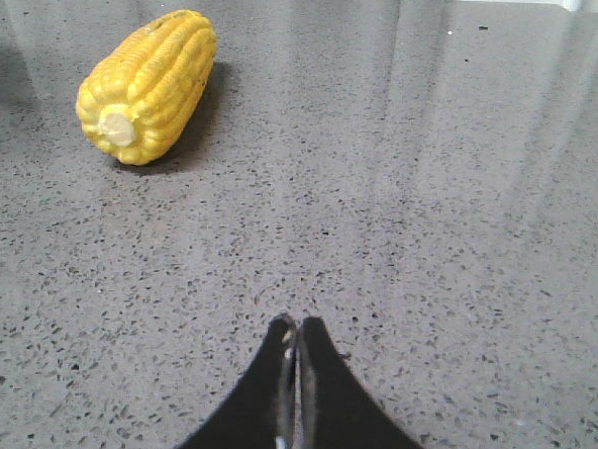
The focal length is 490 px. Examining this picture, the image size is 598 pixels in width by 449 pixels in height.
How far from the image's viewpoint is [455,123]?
0.315 m

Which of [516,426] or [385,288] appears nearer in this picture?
[516,426]

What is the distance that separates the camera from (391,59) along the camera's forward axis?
16.01 inches

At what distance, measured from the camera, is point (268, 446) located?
67 millimetres

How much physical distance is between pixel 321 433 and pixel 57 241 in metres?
0.174

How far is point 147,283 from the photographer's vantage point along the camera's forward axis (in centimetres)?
19.1

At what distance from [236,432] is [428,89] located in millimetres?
331

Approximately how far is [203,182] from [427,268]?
11.7cm

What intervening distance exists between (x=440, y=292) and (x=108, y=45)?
342 millimetres

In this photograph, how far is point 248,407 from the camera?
0.078 m

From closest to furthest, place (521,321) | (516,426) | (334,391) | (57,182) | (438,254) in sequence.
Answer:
(334,391) → (516,426) → (521,321) → (438,254) → (57,182)

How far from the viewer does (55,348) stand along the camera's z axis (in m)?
0.166

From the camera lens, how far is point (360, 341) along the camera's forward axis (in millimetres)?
174

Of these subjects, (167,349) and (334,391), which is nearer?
(334,391)

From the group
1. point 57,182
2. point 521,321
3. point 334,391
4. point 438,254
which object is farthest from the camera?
point 57,182

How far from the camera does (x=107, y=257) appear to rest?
20.2cm

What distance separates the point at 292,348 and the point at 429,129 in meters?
0.239

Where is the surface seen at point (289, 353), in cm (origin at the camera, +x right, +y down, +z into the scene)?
(-0.2, 2.5, 9.5)

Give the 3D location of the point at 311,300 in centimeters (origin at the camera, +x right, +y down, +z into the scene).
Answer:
(0.5, 2.9, 18.8)

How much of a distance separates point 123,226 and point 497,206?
176 millimetres

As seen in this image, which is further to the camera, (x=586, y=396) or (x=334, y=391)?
(x=586, y=396)

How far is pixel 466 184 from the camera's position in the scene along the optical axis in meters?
0.258

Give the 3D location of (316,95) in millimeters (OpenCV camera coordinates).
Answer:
(12, -89, 341)
